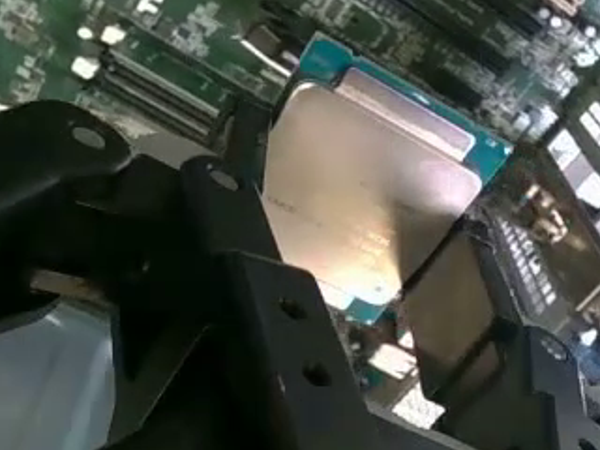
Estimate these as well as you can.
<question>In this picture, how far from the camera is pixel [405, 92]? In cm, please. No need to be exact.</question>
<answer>Approximately 13 centimetres.</answer>
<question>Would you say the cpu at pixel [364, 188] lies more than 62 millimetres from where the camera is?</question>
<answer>Yes</answer>
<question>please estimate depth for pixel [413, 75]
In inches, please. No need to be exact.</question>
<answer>Looks like 14 inches.</answer>
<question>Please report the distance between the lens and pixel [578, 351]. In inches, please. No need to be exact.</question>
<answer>Roughly 11 inches from the viewpoint.</answer>
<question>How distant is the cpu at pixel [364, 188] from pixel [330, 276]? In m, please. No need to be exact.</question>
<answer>About 0.02 metres apart.</answer>
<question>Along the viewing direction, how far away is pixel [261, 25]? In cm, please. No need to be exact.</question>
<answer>Maybe 27 centimetres.</answer>
